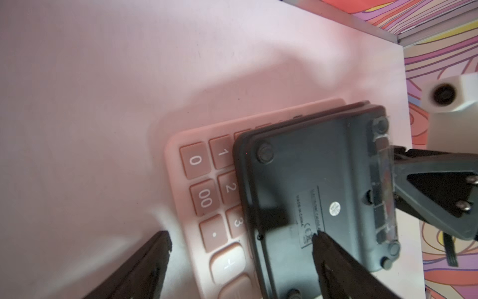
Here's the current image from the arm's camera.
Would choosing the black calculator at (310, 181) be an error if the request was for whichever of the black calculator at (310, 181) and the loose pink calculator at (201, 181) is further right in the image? no
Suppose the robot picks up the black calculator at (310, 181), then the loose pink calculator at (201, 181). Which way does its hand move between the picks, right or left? left
